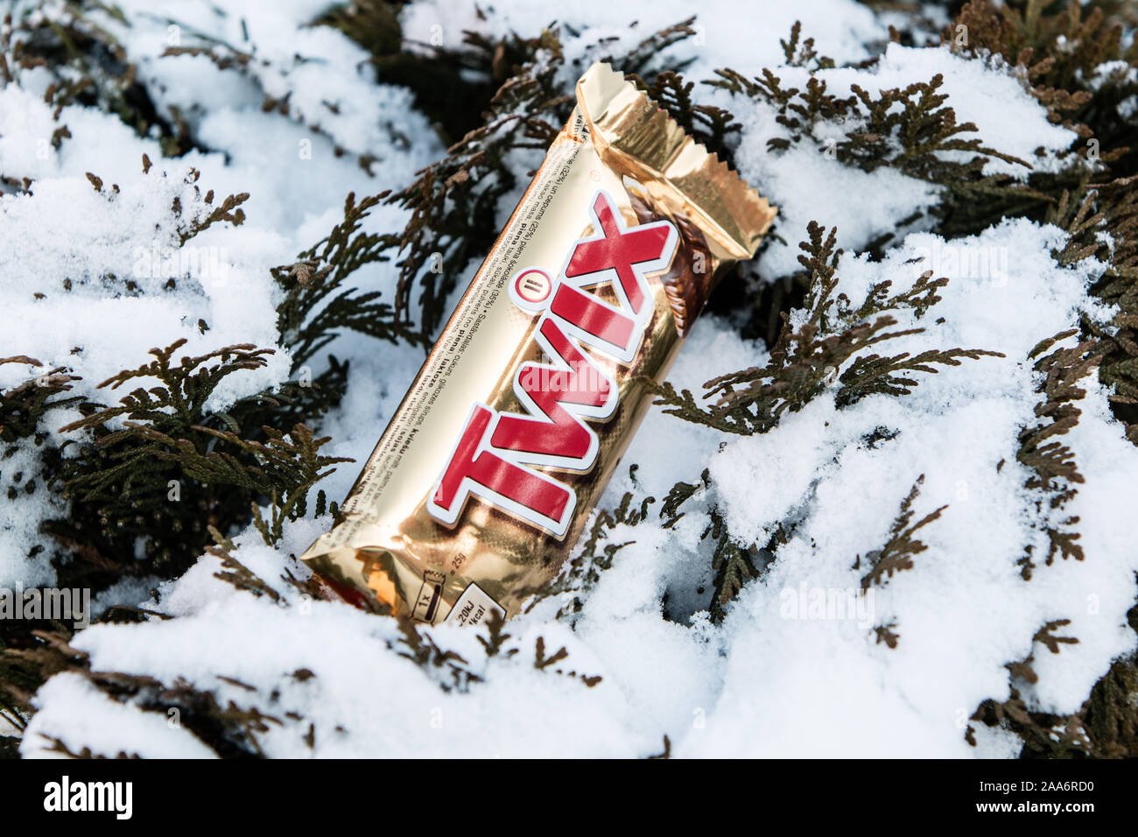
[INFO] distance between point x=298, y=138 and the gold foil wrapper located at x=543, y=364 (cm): 13
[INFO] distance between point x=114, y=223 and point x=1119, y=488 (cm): 24
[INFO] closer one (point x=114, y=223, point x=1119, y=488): point x=1119, y=488
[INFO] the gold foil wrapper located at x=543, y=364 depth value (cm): 20
